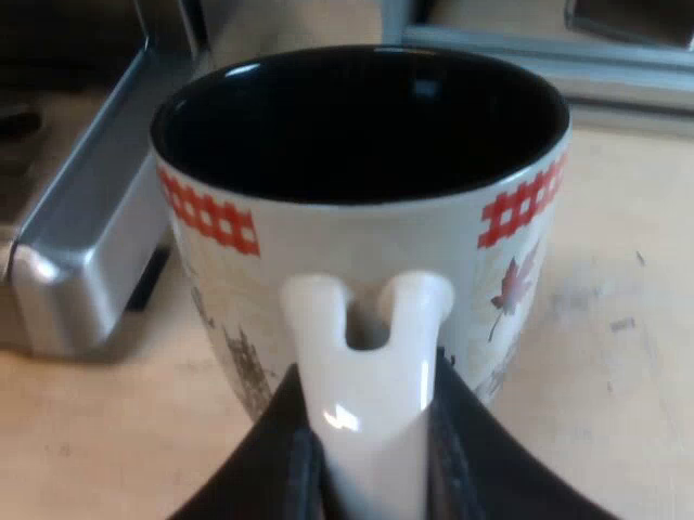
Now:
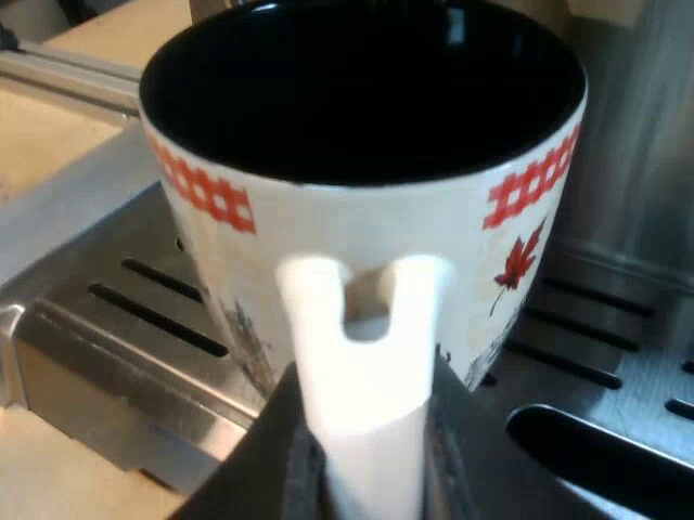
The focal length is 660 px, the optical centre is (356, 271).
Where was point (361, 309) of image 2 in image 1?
moved
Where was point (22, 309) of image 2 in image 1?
out of view
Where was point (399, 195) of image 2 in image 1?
moved
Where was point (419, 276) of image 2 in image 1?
moved
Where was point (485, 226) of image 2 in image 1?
moved
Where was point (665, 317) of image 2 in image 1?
out of view
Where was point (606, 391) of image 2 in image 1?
out of view
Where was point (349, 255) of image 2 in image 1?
moved
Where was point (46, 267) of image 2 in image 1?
out of view
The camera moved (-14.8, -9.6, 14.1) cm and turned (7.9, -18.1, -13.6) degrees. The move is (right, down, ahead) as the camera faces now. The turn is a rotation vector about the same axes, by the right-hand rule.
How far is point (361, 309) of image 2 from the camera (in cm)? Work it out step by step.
Same point in image 1: it moved, so can't triangulate
Depth by eye ≈ 11.4 cm
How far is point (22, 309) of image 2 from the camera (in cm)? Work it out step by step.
Same point in image 1: out of view, so can't triangulate
Depth by eye ≈ 23.9 cm
